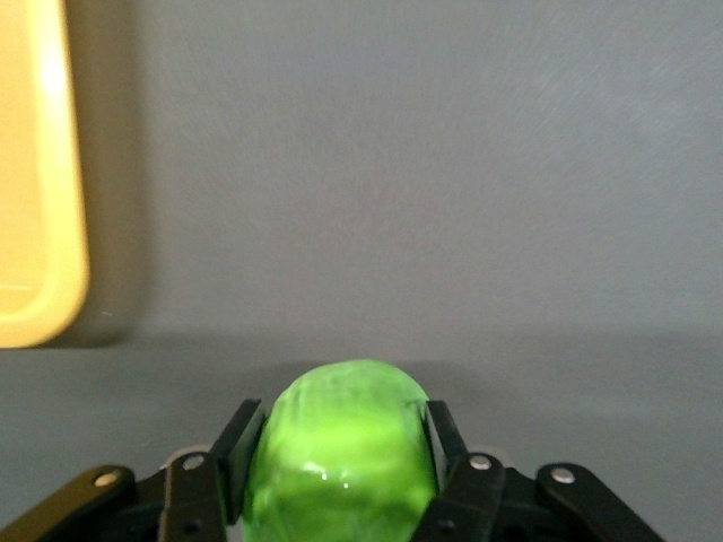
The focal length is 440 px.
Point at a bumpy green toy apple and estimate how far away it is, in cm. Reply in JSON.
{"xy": [342, 473], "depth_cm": 12.0}
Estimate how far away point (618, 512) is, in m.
0.092
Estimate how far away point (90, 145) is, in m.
0.206
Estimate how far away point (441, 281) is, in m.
0.211
